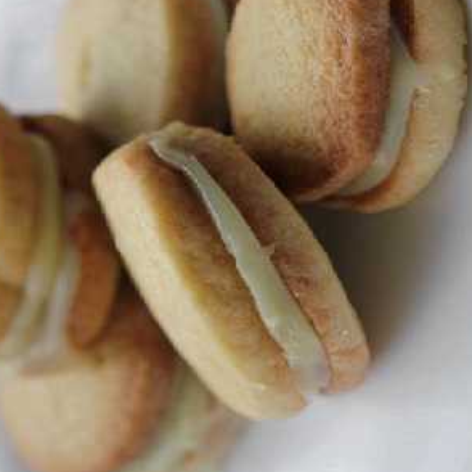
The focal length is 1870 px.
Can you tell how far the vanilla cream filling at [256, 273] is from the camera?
25.5 centimeters

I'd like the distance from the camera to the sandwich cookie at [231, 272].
25.7 centimeters

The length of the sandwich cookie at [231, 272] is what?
4.3 centimeters

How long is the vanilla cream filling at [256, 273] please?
4.1 centimeters

